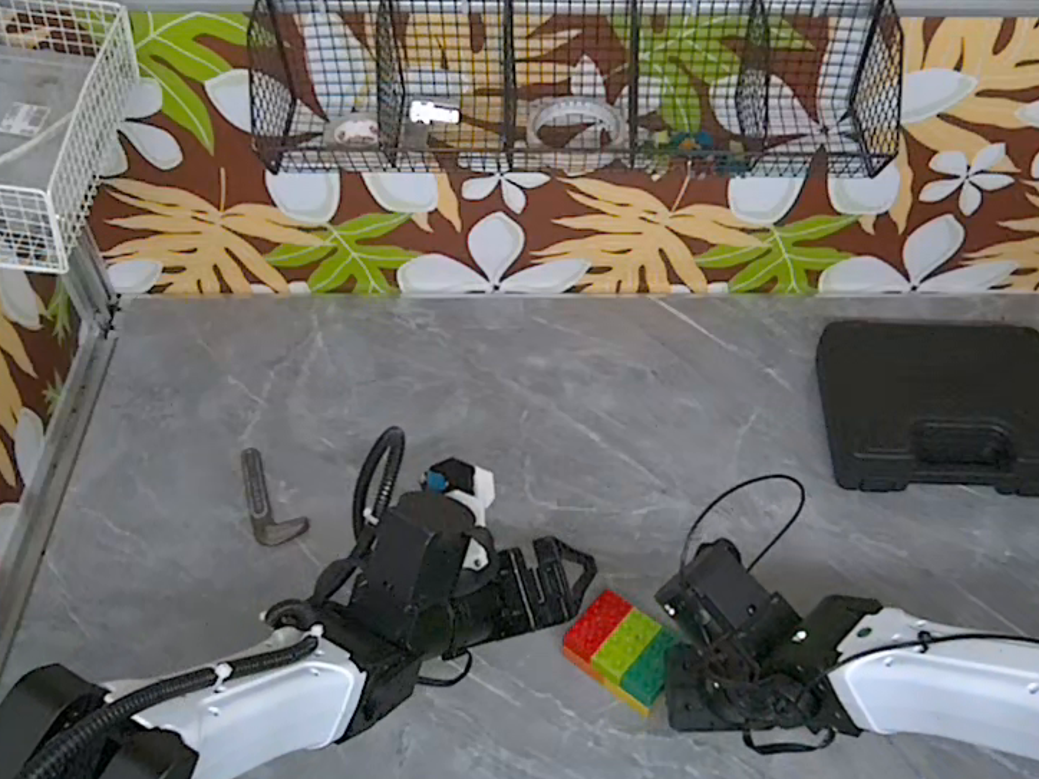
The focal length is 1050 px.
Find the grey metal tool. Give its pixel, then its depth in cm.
(269, 531), 102.6 cm
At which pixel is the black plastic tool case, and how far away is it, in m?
(999, 415), 1.048 m
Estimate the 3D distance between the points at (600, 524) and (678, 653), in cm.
23.9
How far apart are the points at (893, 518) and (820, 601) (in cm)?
38.1
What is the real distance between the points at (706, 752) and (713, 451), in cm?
32.3
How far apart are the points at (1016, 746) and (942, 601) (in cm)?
47.1
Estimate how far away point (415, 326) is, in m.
1.212
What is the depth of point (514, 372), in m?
1.173
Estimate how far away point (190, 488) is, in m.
1.059
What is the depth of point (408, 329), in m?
1.209
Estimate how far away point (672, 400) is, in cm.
114.6
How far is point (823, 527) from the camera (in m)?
1.045
